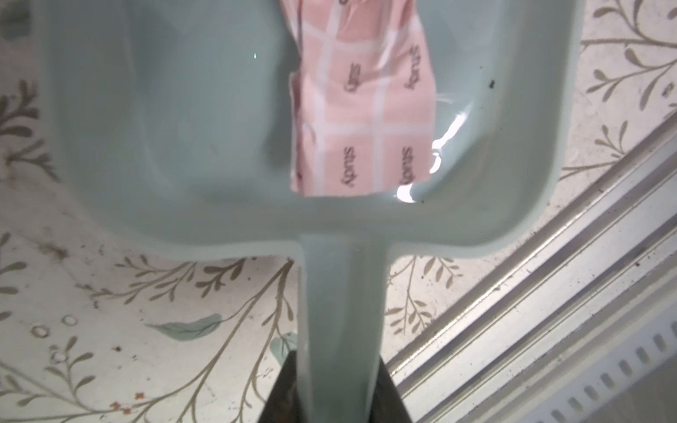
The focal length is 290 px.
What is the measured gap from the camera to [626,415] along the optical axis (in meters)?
0.19

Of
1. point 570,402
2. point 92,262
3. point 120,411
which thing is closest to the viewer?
point 92,262

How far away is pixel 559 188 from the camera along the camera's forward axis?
0.12 meters

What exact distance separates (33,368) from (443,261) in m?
0.17

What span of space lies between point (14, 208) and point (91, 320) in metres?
0.05

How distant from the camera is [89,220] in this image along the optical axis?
98 millimetres

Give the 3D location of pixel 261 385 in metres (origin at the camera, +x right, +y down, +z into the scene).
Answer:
(-0.036, 0.075, 0.138)

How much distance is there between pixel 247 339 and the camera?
0.13 meters

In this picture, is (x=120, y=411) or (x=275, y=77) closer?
(x=275, y=77)

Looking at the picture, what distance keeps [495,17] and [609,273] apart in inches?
5.19

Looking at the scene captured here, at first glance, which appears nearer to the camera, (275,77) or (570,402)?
(275,77)

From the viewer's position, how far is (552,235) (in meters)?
0.13

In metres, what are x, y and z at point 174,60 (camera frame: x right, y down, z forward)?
(-0.048, -0.041, 0.083)

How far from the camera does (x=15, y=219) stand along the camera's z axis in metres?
0.09

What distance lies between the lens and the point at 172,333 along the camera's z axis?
0.12 metres

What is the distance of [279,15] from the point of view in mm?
84

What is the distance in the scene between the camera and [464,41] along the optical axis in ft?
0.31

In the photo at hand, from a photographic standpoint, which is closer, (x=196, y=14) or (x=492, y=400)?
(x=196, y=14)

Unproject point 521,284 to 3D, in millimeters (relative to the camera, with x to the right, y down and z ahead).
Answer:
(86, 32, 141)

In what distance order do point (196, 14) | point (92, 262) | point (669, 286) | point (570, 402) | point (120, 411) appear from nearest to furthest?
point (196, 14), point (92, 262), point (120, 411), point (669, 286), point (570, 402)

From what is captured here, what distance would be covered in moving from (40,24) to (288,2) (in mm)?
66

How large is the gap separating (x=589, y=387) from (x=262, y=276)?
199 millimetres

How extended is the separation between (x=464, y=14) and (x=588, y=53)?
5.2 centimetres
